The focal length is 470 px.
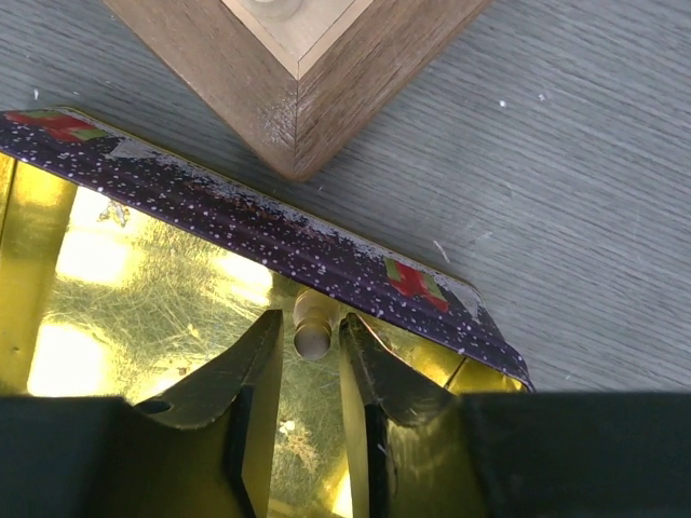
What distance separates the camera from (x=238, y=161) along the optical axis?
153 mm

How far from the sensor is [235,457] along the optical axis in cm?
6.3

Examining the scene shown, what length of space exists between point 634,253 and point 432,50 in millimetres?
103

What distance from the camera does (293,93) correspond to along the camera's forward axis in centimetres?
12.3

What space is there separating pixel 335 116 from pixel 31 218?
11.3 cm

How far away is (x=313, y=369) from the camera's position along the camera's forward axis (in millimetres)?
177

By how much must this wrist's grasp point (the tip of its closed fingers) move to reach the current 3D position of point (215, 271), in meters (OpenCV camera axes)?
(-0.034, -0.016, 0.014)

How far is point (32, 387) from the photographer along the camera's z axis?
0.590 feet

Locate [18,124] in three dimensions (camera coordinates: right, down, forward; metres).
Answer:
(-0.080, -0.033, 0.110)

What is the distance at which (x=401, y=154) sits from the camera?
0.154 m

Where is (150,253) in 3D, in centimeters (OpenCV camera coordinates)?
(-6.8, -0.2, 16.0)

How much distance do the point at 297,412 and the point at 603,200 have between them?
134mm

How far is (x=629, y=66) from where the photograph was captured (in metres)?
0.145

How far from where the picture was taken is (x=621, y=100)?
0.487 feet

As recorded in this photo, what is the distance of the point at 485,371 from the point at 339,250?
66 mm

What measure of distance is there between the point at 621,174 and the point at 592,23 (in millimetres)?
48

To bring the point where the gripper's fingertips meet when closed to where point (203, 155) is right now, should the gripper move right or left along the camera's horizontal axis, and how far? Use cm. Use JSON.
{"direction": "left", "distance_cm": 3.5}

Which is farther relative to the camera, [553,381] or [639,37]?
[553,381]

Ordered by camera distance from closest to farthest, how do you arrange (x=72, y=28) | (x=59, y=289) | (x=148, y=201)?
1. (x=148, y=201)
2. (x=72, y=28)
3. (x=59, y=289)

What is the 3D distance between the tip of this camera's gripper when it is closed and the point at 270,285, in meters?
0.024

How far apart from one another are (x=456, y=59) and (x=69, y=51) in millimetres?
120

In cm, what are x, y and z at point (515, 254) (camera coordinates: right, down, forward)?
(5.9, -0.2, 16.5)

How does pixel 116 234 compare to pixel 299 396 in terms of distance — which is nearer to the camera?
pixel 116 234

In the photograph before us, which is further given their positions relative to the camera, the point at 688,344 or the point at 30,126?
the point at 688,344

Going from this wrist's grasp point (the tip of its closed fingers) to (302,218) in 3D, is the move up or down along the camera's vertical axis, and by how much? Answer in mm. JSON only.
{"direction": "up", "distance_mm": 33}

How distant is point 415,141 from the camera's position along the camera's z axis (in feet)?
0.499

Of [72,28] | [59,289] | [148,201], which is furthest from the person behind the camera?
[59,289]
